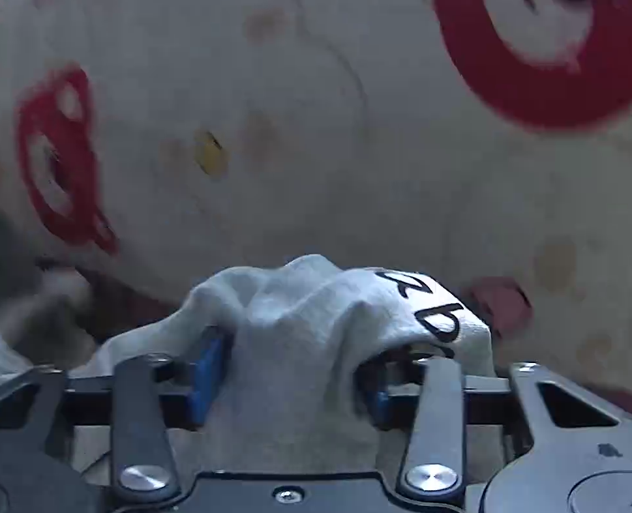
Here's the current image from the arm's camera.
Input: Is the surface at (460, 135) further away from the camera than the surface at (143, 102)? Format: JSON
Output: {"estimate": false}
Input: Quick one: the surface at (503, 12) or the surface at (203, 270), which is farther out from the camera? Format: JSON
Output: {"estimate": "surface at (203, 270)"}
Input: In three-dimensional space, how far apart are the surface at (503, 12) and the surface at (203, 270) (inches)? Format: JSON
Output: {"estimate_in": 16.3}
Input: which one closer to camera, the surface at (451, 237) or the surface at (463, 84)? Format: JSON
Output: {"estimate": "surface at (463, 84)"}
